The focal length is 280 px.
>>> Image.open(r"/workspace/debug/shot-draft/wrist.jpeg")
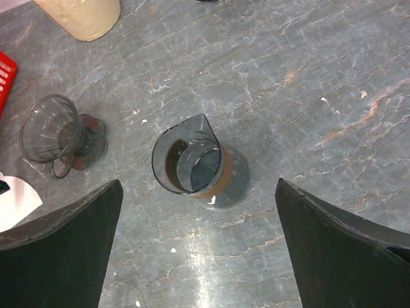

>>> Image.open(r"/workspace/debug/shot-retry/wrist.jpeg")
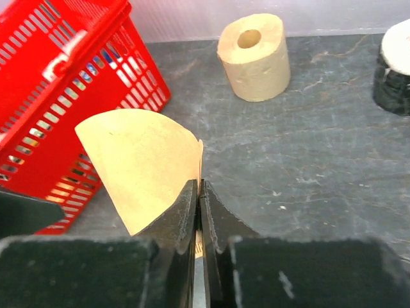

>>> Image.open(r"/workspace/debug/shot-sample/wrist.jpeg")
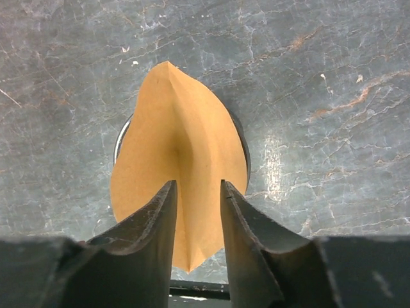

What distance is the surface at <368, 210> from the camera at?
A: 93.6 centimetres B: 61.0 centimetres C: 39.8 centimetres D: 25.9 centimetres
C
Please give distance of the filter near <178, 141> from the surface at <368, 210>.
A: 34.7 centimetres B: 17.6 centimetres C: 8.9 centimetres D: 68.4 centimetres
A
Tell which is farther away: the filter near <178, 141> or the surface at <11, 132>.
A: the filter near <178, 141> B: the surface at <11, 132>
B
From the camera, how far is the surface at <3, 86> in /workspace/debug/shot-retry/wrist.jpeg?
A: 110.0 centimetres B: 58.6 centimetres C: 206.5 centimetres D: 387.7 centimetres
B
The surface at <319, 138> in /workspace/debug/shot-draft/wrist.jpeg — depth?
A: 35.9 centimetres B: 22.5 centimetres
A
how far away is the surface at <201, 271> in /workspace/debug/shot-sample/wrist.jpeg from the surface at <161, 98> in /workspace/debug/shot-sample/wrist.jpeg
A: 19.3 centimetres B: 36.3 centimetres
B
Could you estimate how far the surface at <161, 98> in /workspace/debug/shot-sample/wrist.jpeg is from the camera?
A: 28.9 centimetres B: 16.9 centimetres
B
